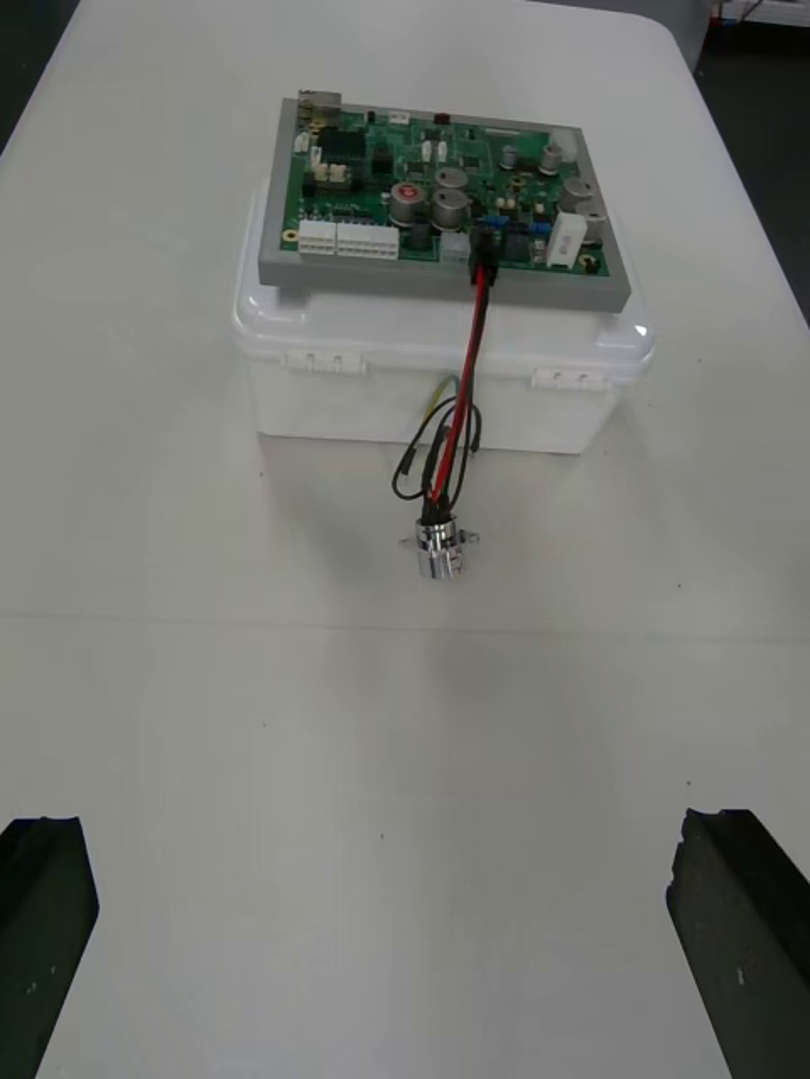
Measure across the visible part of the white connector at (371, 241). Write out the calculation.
Physical span ~ 3.2 cm
Edges: (335, 238), (399, 244)
Span in pixels = sqrt((399 - 335)**2 + (244 - 238)**2) = 64 px
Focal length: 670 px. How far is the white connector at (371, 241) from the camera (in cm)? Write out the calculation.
Depth = focal length * physical span / span in pixels = 670 * 3.2 / 64 = 33.5 cm
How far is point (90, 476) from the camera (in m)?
0.424
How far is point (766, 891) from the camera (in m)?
0.086
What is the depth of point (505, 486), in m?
0.457
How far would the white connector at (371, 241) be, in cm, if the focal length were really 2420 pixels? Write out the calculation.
Depth = focal length * physical span / span in pixels = 2420 * 3.2 / 64 = 121.0 cm
